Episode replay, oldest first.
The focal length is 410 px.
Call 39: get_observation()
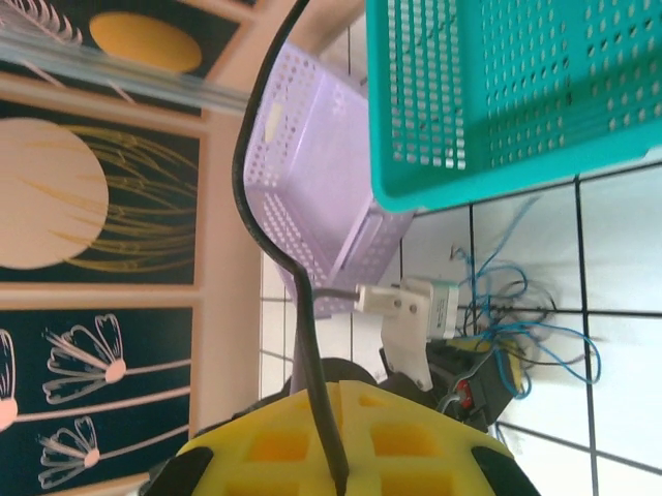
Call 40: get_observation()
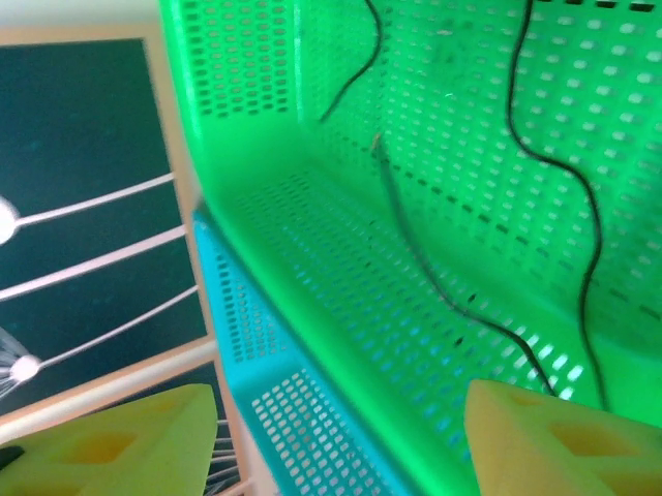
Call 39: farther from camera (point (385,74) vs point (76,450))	point (76,450)
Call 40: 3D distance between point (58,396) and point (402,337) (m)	0.38
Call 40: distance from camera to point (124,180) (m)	0.34
